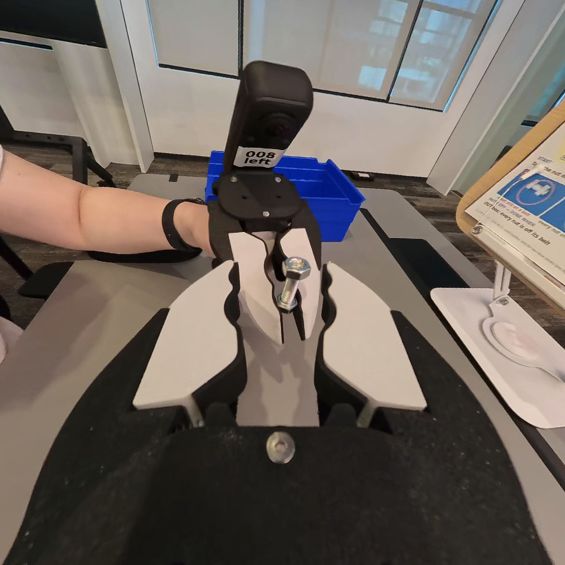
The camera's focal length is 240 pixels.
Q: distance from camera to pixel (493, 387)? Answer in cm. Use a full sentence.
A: In camera coordinates, pixel (493, 387) has a depth of 31.3 centimetres.
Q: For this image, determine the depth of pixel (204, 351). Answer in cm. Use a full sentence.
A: The z-distance from the camera to pixel (204, 351) is 7.4 centimetres.
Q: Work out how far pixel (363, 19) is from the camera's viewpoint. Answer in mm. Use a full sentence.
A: The distance from the camera to pixel (363, 19) is 2105 millimetres.
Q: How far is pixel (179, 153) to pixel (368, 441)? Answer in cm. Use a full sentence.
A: The distance of pixel (179, 153) from pixel (368, 441) is about 305.7 centimetres.
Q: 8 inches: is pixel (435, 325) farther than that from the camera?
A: yes
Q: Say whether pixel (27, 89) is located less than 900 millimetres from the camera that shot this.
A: no
